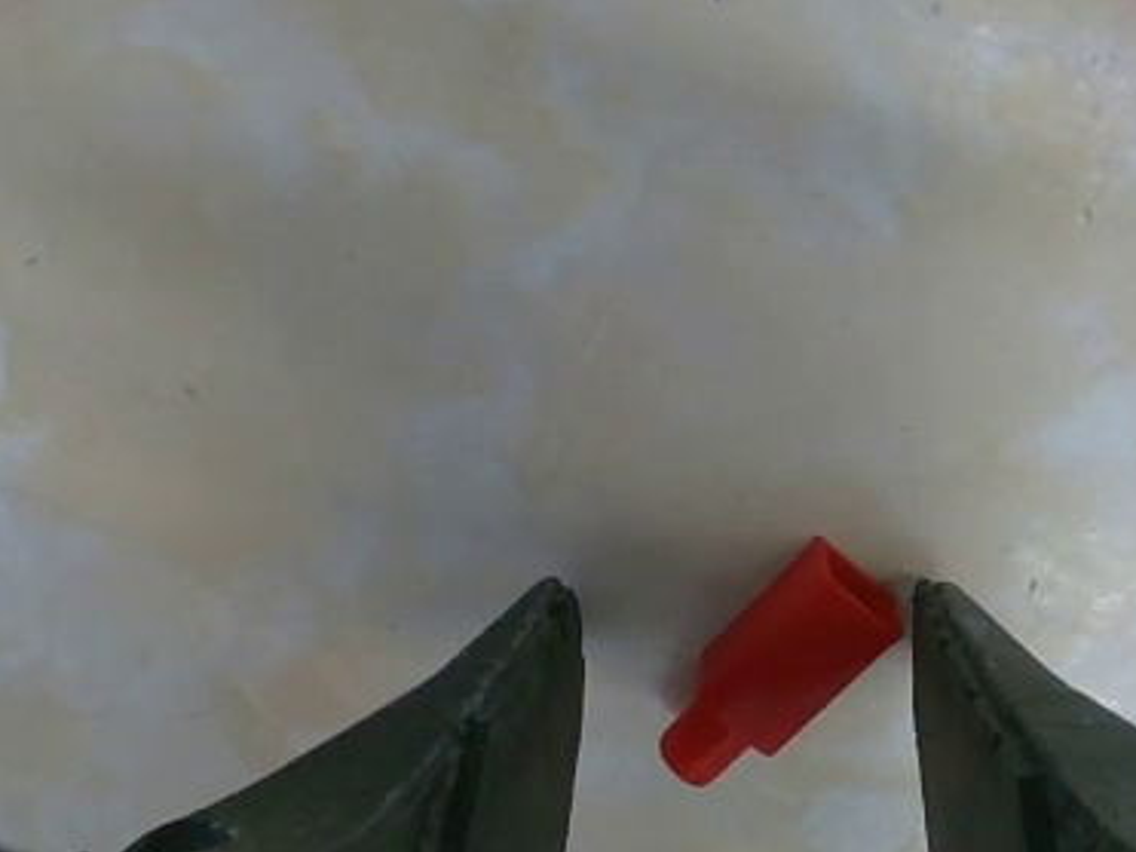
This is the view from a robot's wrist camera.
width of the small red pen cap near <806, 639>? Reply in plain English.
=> To fit around the small red pen cap near <806, 639>, the fingers should spread 1.5 cm.
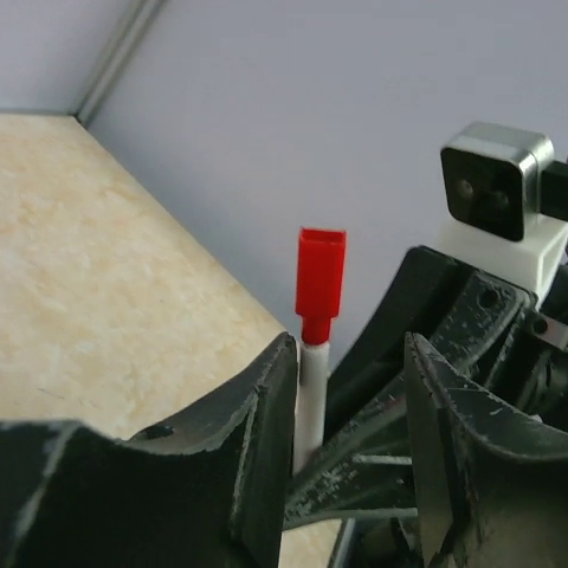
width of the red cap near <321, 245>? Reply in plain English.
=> To fit around the red cap near <321, 245>, the fingers should spread 1.2 cm.
